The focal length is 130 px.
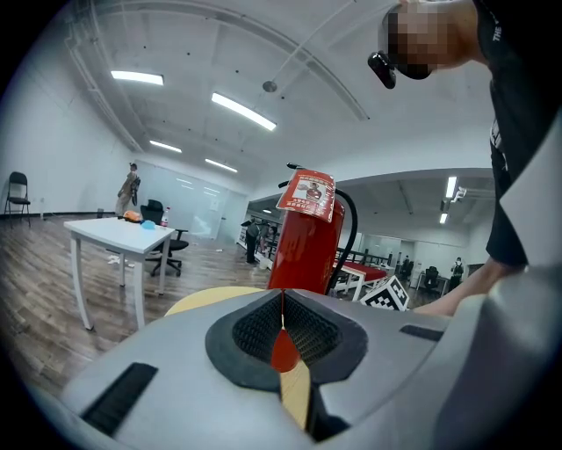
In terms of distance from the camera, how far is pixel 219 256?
3.364 meters

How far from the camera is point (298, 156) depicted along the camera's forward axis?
351.8 centimetres

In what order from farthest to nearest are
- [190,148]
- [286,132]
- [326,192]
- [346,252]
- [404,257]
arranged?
[404,257]
[190,148]
[286,132]
[346,252]
[326,192]

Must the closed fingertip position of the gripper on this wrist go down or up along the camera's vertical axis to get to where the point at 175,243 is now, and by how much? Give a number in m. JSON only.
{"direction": "down", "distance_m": 0.246}

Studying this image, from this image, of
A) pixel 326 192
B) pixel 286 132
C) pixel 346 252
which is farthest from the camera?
pixel 286 132

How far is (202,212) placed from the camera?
498.9 cm

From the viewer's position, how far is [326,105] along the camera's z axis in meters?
2.075

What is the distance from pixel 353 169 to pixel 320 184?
231.7cm

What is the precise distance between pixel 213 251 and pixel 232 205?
103.89 inches

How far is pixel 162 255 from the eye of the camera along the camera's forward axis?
1.143 metres

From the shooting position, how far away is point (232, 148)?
4.639 metres

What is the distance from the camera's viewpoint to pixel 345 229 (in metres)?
6.558

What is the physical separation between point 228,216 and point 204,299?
5541mm

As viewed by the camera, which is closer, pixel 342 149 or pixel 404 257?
pixel 342 149

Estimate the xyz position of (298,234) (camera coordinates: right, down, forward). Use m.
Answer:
(0.032, 0.018, 0.255)

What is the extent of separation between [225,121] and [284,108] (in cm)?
191.9

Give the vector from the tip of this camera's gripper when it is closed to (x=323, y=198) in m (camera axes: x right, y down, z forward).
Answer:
(0.072, -0.104, 0.134)

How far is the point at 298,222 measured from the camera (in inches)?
10.13

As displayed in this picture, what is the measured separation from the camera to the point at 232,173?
5560 millimetres

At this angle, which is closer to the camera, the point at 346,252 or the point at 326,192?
the point at 326,192

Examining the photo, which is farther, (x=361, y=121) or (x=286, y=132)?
(x=286, y=132)

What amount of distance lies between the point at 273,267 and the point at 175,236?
15.905 ft

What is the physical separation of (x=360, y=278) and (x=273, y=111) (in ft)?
12.628

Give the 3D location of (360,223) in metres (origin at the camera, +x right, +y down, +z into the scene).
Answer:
(3.755, -0.058, 5.803)

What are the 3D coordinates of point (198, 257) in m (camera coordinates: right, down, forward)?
(-1.937, 0.767, 2.733)

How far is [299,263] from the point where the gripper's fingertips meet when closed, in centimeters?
14.4

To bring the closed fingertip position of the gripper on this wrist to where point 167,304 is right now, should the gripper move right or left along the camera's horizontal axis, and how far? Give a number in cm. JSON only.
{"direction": "left", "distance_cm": 123.0}
